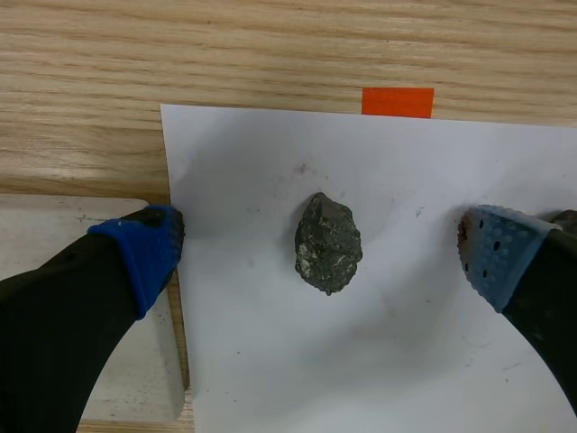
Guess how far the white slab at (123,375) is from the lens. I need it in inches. 5.3
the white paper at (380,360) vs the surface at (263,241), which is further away white paper at (380,360)
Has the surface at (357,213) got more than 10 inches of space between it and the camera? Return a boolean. False
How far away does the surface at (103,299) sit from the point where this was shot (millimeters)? 78
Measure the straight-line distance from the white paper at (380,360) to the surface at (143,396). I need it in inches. 3.8
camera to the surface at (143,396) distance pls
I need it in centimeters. 14.1
